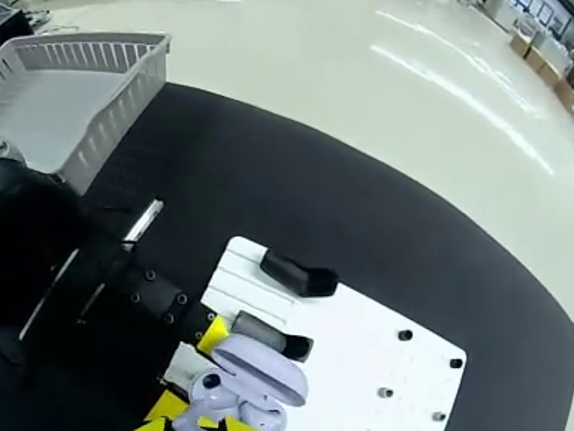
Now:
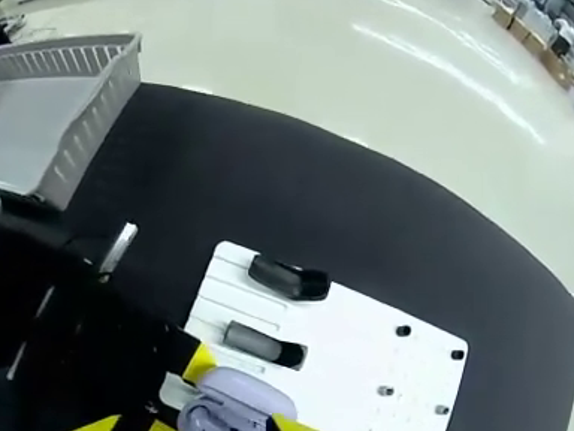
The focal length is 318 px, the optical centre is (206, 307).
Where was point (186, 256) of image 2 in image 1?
[199, 247]
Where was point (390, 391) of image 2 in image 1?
[390, 393]
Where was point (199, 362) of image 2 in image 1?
[215, 334]
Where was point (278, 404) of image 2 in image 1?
[295, 379]
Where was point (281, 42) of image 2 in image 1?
[303, 55]
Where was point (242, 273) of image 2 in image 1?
[254, 266]
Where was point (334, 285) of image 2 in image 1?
[340, 285]
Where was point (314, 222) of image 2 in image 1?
[324, 225]
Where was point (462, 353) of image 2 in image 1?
[460, 363]
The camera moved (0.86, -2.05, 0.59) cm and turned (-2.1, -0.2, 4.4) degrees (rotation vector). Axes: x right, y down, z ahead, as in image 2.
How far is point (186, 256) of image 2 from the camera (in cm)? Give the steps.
Match in image 1: (199, 247)
Lens distortion: small
With the camera's turn undone = (199, 247) rotated by (2.1, 0.2, -4.4) degrees = (195, 236)
Parallax in y = 236 - 256 = -20 px
Pixels from centre = 236 - 307 = -71 px
Depth = (focal length * move down - pixels from centre * move ahead) / parallax = (318 * (-2.05) - (-71) * 0.59) / (-20) = (-651.9 - (-41.89)) / (-20) = -610.01 / (-20) = 30.5 cm
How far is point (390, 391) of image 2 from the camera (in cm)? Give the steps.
Match in image 1: (390, 393)
Lens distortion: too large to triangulate
Depth ~ 25.2 cm
